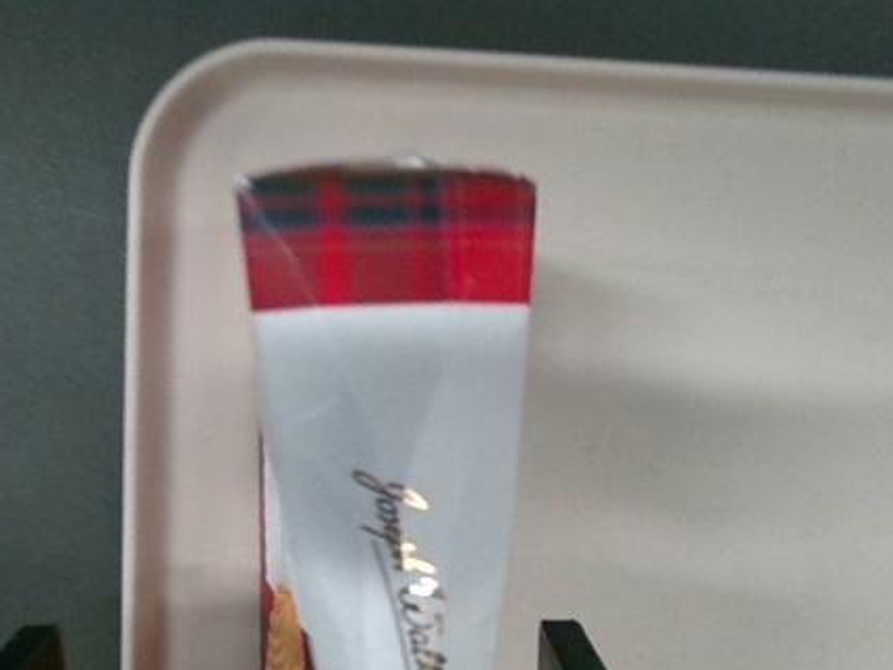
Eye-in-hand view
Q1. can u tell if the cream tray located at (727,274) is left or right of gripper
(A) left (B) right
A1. B

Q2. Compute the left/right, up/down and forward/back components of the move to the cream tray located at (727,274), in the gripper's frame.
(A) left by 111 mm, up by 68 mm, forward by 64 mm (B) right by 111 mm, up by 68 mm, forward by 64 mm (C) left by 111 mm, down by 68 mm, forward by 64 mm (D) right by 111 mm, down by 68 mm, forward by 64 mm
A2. B

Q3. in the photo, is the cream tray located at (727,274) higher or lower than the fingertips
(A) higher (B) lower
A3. A

